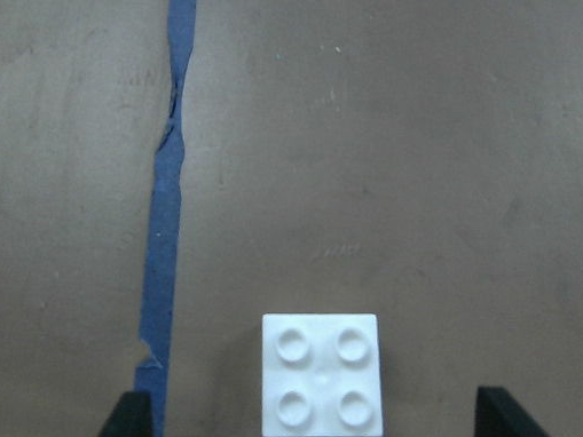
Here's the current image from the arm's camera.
**Need depth of the spot at column 581, row 106 from the camera. (in cm) Leave out the unit.**
18.9

**Depth reading at the spot at column 548, row 229 (cm)? Leave out the unit.**
17.7

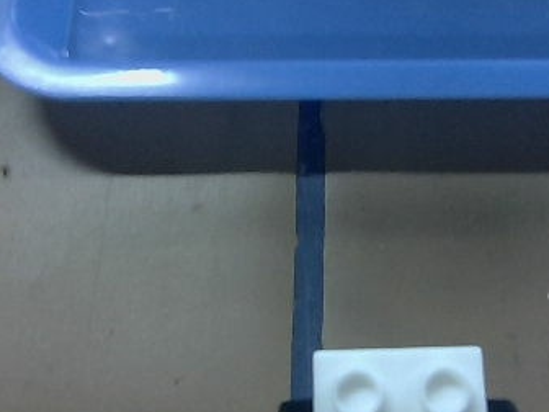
**Need depth of the spot at column 198, row 324 from the camera. (in cm) Leave out the unit.**
25.9

**Depth reading at the spot at column 477, row 211 (cm)? Leave out the unit.**
26.6

